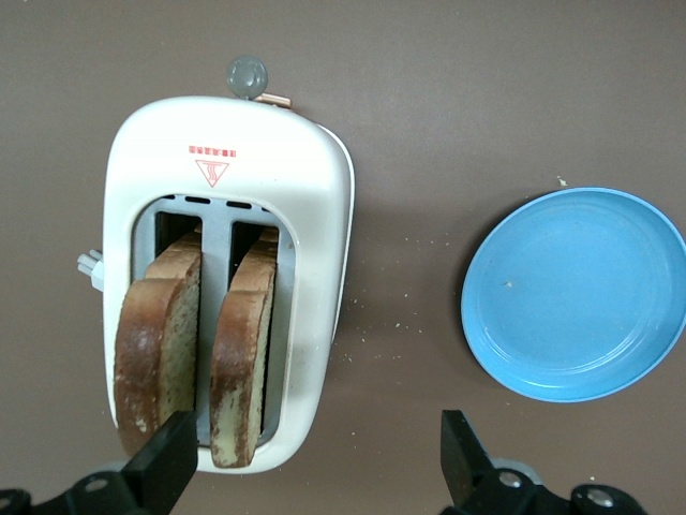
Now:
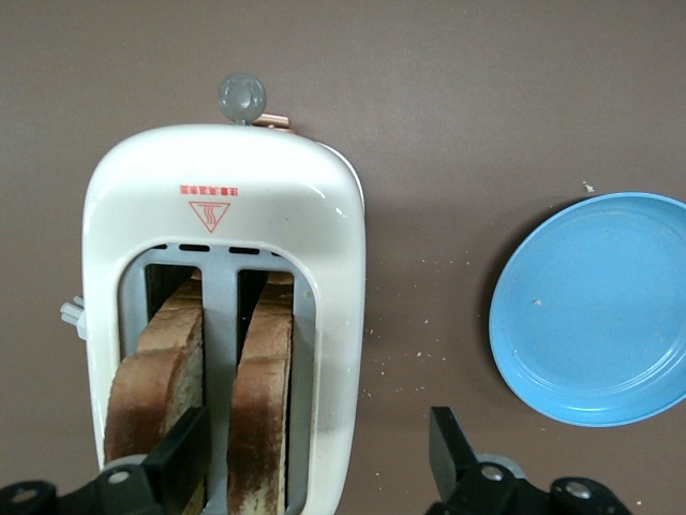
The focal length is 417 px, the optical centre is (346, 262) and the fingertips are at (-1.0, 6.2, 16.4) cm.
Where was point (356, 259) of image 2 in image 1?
[334, 219]
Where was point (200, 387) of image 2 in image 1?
[195, 320]
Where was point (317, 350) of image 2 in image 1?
[295, 293]
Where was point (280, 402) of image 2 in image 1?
[257, 324]
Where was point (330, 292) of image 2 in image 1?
[309, 244]
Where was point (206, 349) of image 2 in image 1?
[202, 287]
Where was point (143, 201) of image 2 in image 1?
[157, 157]
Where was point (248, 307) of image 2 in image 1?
[239, 255]
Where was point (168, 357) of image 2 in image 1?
[170, 283]
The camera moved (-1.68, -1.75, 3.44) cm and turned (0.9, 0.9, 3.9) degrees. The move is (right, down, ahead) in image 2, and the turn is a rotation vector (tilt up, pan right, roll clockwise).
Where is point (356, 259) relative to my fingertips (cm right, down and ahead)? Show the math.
Match in image 1: (334, 219)
Lens distortion: small
Corrected for the turn = (334, 219) rotated by (-0.9, -0.9, -3.9) degrees = (325, 227)
Disparity in y = 227 - 259 = -32 px
Pixels from centre = 227 - 262 = -35 px
Depth = (focal length · move down - pixels from centre · move ahead) / disparity = (417 · (-1.75) - (-35) · 3.44) / (-32) = (-729.75 - (-120.4)) / (-32) = -609.35 / (-32) = 19.0 cm
Right of the camera = (x - centre x) · depth / focal length = (356 - 346) · 19.0 / 417 = 0.5 cm
Down from the camera = (y - centre y) · depth / focal length = (259 - 262) · 19.0 / 417 = -0.1 cm
Offset = (right, down, depth) - fingertips = (0.5, -0.1, 19.0) - (-1.0, 6.2, 16.4) = (1.5, -6.3, 2.6) cm
Between the fingers? no
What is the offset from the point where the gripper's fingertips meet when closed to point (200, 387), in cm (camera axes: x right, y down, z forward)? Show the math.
Match in image 1: (195, 320)
Lens distortion: small
Corrected for the turn = (195, 320) rotated by (-0.9, -0.9, -3.9) degrees = (192, 337)
Disparity in y = 337 - 387 = -50 px
Pixels from centre = 337 - 262 = 75 px
Depth = (focal length · move down - pixels from centre · move ahead) / disparity = (417 · (-1.75) - 75 · 3.44) / (-50) = (-729.75 - 258) / (-50) = -987.75 / (-50) = 19.8 cm
Right of the camera = (x - centre x) · depth / focal length = (200 - 346) · 19.8 / 417 = -6.9 cm
Down from the camera = (y - centre y) · depth / focal length = (387 - 262) · 19.8 / 417 = 5.9 cm
Offset = (right, down, depth) - fingertips = (-6.9, 5.9, 19.8) - (-1.0, 6.2, 16.4) = (-5.9, -0.3, 3.4) cm
Between the fingers? no
